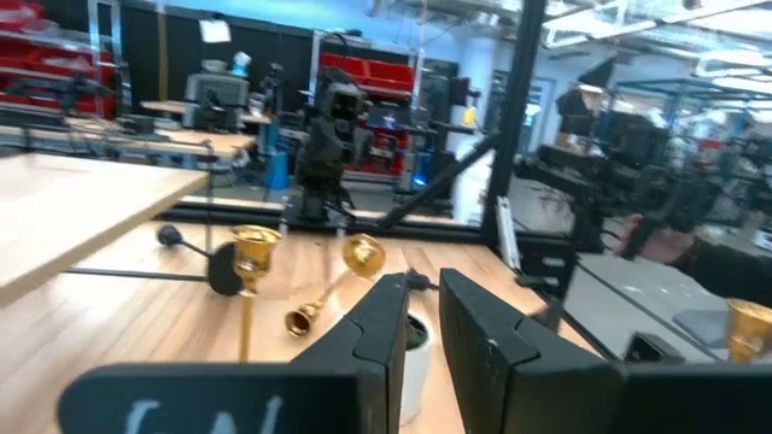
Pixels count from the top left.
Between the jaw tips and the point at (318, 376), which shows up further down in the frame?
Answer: In the frame, the point at (318, 376) appears further down.
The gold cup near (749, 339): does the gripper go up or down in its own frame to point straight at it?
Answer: It's down in the gripper's frame.
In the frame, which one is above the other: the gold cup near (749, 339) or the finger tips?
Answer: The finger tips appear above the gold cup near (749, 339) in the frame.
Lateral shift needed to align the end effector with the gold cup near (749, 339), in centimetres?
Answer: 22.4 cm right, roughly.
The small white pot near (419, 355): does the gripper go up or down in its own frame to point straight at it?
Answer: The gripper should go down.
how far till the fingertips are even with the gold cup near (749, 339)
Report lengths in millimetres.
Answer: Approx. 115 mm.
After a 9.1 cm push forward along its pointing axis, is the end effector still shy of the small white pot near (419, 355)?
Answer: yes
